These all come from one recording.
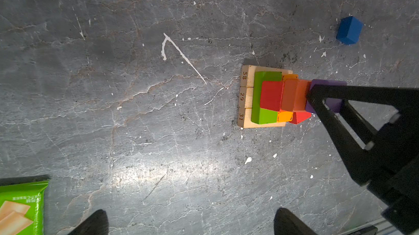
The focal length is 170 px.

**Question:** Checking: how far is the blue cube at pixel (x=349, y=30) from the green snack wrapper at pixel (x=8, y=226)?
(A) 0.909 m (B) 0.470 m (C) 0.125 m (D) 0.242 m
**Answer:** (B) 0.470 m

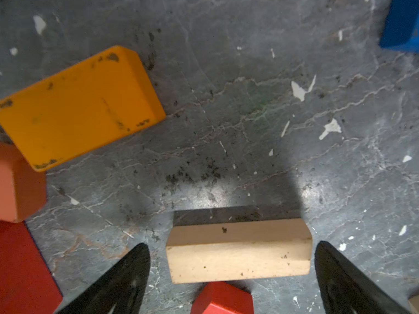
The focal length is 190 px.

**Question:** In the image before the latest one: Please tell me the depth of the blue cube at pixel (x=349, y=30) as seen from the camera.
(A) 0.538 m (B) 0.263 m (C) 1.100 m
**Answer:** (B) 0.263 m

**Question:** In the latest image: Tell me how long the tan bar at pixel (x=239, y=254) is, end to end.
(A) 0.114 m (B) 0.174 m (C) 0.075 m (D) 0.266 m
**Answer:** (C) 0.075 m

